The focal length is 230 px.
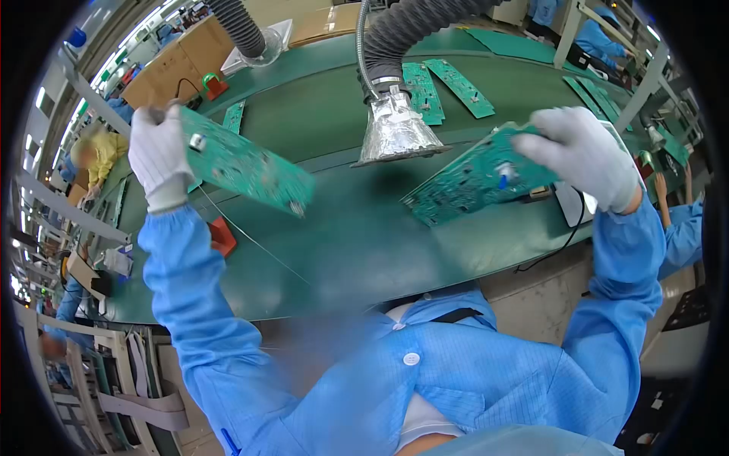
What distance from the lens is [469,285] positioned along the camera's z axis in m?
0.549

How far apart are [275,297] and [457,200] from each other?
456 mm

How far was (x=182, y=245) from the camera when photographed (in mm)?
192

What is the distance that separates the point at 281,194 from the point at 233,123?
0.478 metres

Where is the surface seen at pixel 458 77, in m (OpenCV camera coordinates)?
(0.292, -0.502, 0.568)

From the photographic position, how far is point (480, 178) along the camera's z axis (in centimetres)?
25.9

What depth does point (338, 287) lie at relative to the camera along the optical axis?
18.85 inches

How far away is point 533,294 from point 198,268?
1443 mm

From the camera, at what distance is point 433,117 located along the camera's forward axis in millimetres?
516

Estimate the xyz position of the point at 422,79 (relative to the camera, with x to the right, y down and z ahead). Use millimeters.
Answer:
(171, -467, 566)

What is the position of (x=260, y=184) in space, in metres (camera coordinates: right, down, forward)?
(-0.162, -0.082, 0.330)

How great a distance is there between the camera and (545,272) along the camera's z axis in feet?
3.672

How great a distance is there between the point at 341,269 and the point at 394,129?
29.1 cm

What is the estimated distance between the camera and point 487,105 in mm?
521

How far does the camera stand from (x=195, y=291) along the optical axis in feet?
0.682

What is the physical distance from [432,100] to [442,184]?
0.374 metres

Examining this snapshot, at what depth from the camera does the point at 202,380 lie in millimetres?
195
